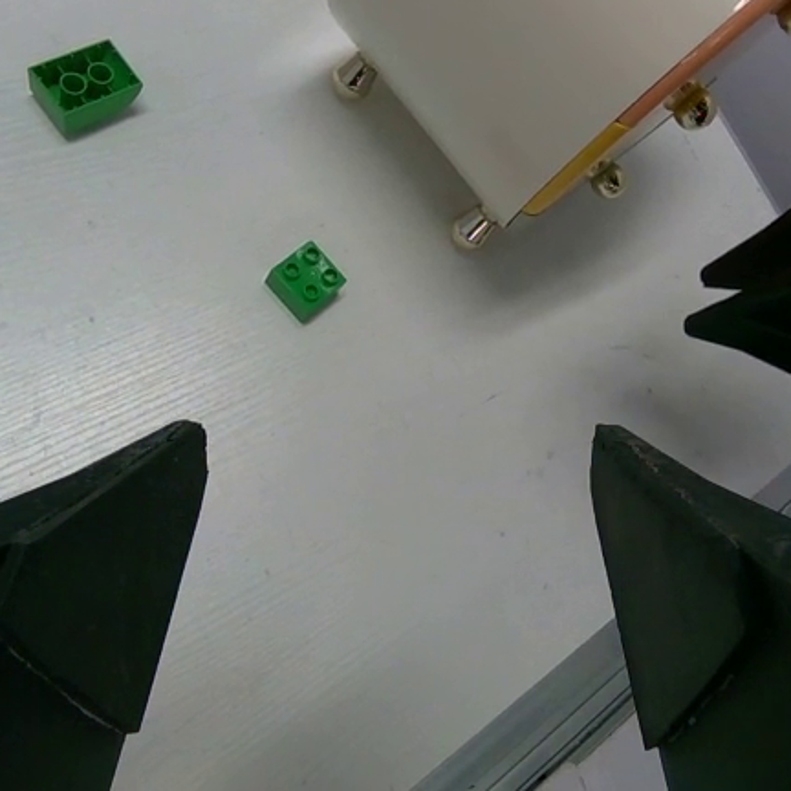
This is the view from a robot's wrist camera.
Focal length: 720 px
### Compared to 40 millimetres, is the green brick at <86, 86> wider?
Yes.

